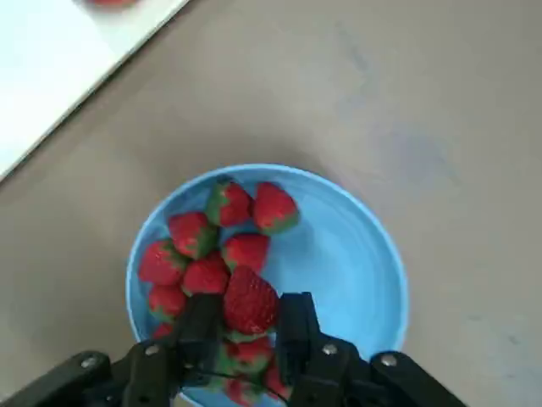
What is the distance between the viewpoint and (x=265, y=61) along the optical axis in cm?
22.3

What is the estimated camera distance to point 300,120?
22.8 cm

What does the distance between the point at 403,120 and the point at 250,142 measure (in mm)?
107

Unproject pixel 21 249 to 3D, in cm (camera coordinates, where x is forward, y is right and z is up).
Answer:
(26.7, -20.7, -3.5)

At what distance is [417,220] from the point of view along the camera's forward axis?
234 millimetres

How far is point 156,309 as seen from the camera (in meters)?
0.230

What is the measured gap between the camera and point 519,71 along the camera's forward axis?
21.0 centimetres

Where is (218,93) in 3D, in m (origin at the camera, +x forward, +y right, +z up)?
(0.230, -0.039, 0.080)

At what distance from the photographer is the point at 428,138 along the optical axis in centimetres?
22.3

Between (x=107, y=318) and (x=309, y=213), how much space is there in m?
0.191

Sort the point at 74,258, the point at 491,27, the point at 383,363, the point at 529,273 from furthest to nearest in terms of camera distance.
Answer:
the point at 74,258
the point at 529,273
the point at 491,27
the point at 383,363

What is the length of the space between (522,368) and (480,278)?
8.1cm

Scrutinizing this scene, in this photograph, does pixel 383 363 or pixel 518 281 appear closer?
pixel 383 363

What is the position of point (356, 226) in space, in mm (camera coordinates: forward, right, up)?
(230, 58, -14)

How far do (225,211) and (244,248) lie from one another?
1.13 inches

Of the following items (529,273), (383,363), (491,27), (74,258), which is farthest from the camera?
(74,258)

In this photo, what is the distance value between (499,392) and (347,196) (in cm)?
20.3

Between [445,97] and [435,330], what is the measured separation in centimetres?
17.0

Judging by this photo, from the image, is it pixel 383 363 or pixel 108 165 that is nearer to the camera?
pixel 383 363

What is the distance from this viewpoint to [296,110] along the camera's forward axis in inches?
8.95

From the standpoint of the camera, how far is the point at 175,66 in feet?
0.751

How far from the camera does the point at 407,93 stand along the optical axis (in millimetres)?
219

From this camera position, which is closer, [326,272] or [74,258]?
[326,272]
